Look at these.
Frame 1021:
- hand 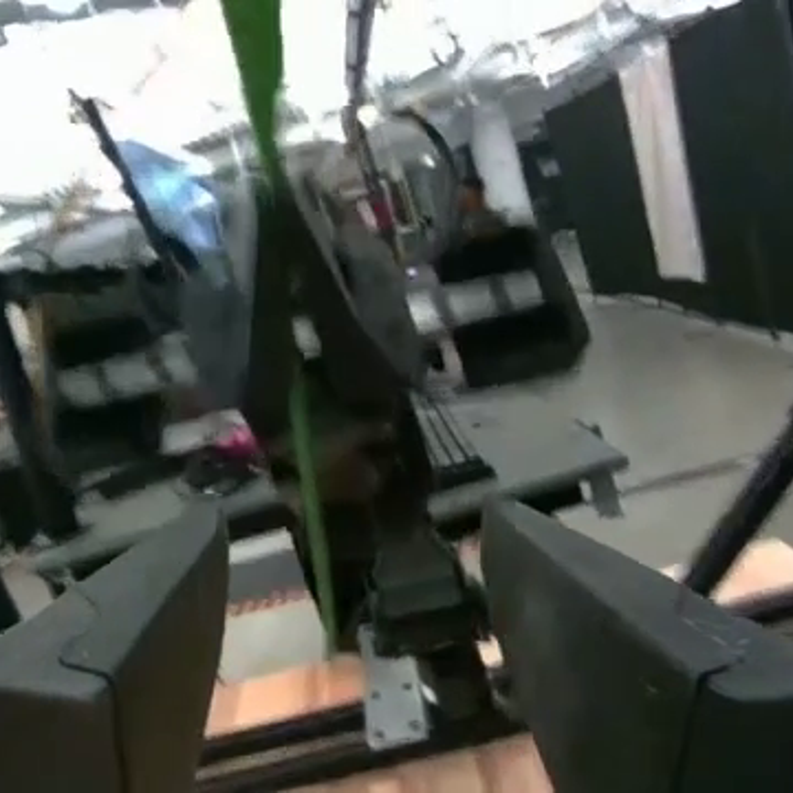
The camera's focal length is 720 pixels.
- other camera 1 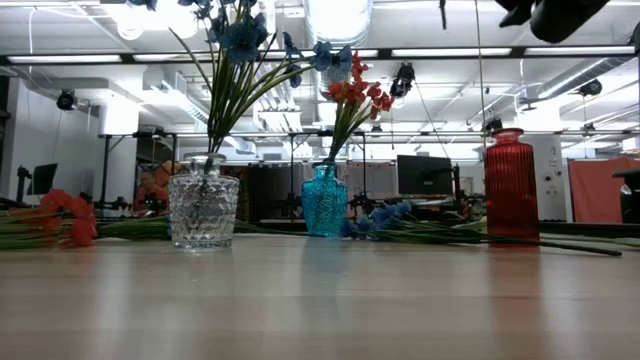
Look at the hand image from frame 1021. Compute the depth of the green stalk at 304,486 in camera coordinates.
Estimated at 28.5 centimetres.

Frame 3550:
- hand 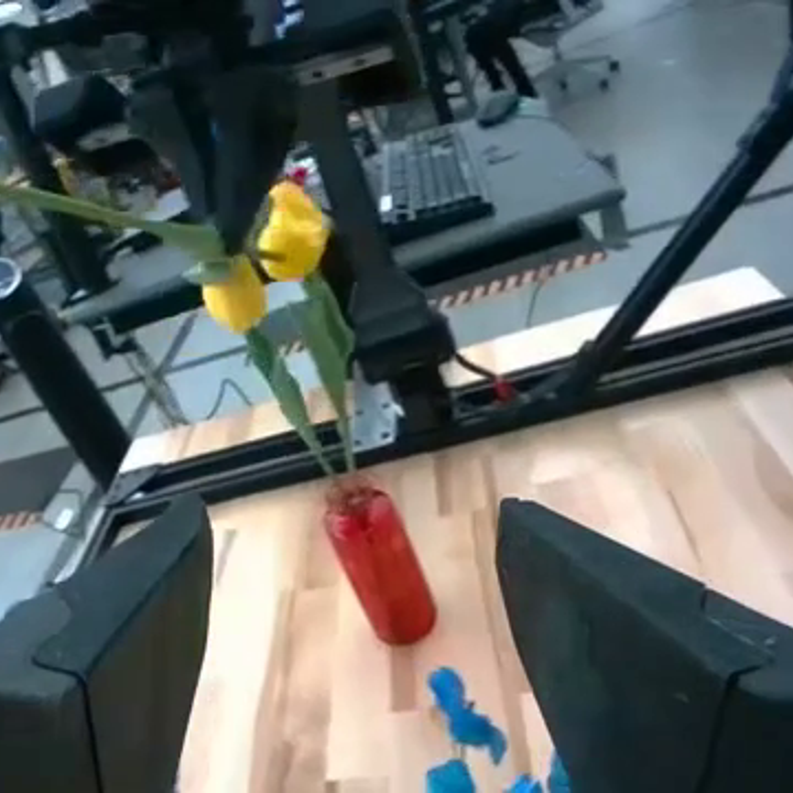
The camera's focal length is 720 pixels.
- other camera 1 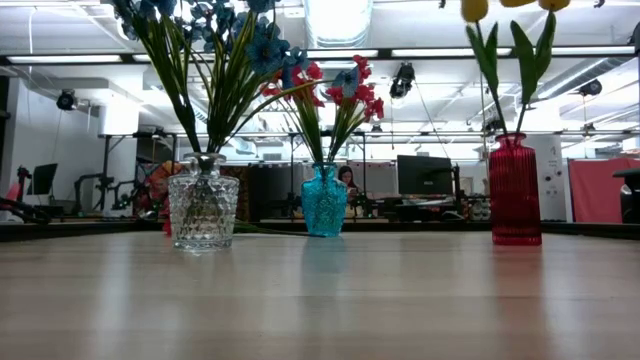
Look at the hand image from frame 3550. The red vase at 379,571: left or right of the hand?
Right.

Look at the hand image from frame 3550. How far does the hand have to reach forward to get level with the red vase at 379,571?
33.0 centimetres along the approach axis.

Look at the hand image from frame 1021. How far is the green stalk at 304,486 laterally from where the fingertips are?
0.6 centimetres to the left or so.

